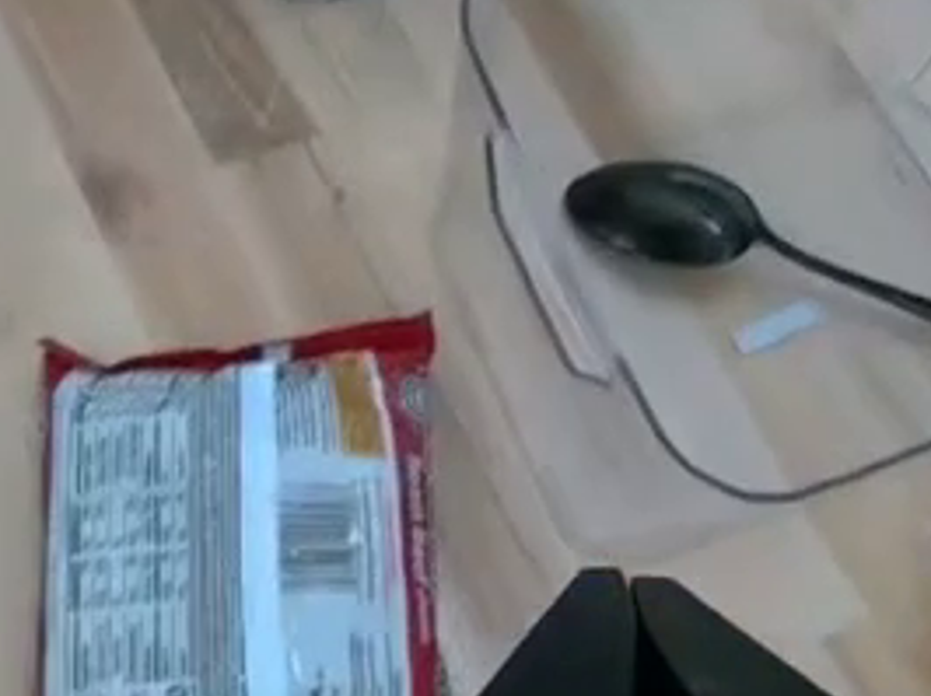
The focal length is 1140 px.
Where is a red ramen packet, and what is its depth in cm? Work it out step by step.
Location: (239, 645)
Opposite edges: (47, 582), (432, 571)
Size in the image = √((432 − 47)² + (582 − 571)²) = 385 px
Physical size ≈ 10.3 cm
Distance from the camera = focal length × physical size / size in the image = 1140 × 10.3 / 385 = 30.5 cm
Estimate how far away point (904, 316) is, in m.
0.439
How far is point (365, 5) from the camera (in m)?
0.428
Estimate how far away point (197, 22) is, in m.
0.406
